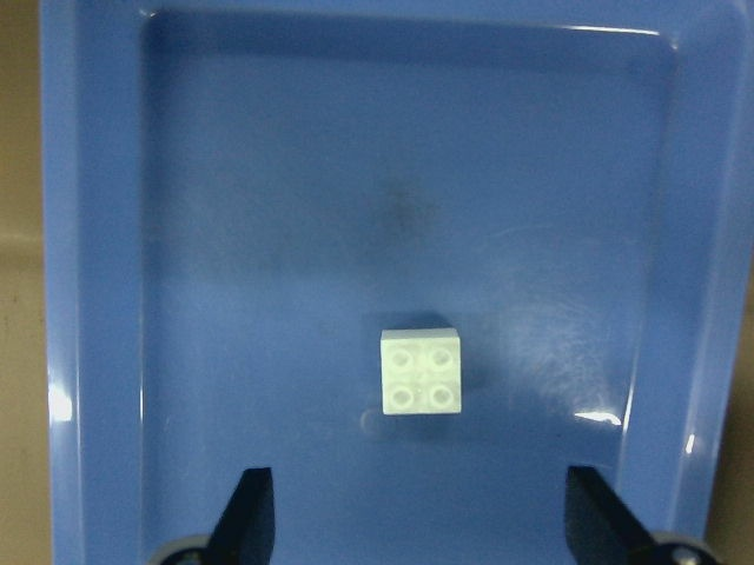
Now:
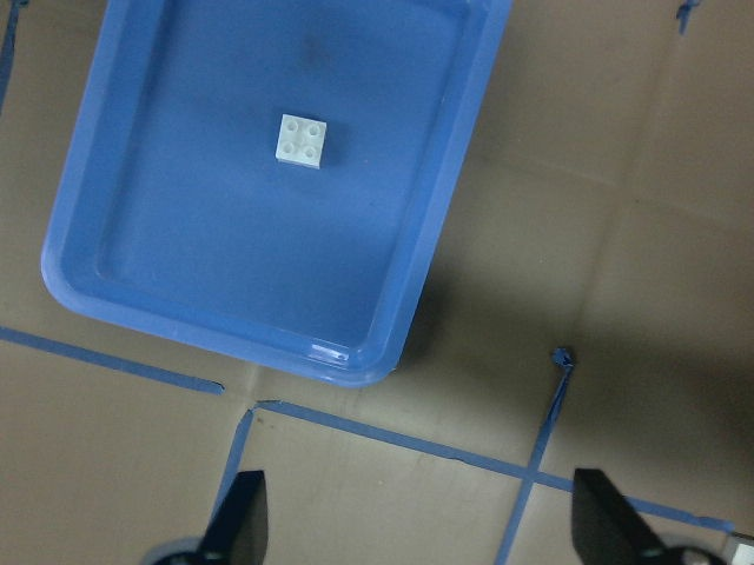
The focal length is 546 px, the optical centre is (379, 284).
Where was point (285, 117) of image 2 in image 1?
[386, 340]
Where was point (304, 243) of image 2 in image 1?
[457, 519]
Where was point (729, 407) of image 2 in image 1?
out of view
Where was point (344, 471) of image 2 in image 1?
out of view
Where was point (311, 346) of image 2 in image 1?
out of view
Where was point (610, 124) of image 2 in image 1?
out of view
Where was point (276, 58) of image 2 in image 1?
[345, 234]
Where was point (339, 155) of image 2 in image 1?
[487, 368]
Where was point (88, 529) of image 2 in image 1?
out of view
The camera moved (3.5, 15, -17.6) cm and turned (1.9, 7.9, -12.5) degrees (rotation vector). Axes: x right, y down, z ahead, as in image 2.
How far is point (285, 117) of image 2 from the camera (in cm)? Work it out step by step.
Match in image 1: (386, 340)
Lens distortion: small
With the camera's turn undone = (386, 340) rotated by (-1.9, -7.9, 12.5) degrees = (296, 351)
Shift in y = 351 − 117 = 234 px
Pixels from centre = 351 − 284 = 67 px
Depth = (focal length × move down − pixels from centre × move ahead) ÷ shift = (546 × 15 − 67 × (-17.6)) ÷ 234 = (8190 − (-1179.2)) ÷ 234 = 9369.2 ÷ 234 = 40.0 cm
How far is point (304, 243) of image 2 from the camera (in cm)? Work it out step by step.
Match in image 1: (457, 519)
Lens distortion: small
With the camera's turn undone = (457, 519) rotated by (-1.9, -7.9, 12.5) degrees = (327, 543)
Shift in y = 543 − 243 = 300 px
Pixels from centre = 543 − 284 = 259 px
Depth = (focal length × move down − pixels from centre × move ahead) ÷ shift = (546 × 15 − 259 × (-17.6)) ÷ 300 = (8190 − (-4558.4)) ÷ 300 = 12748.4 ÷ 300 = 42.5 cm
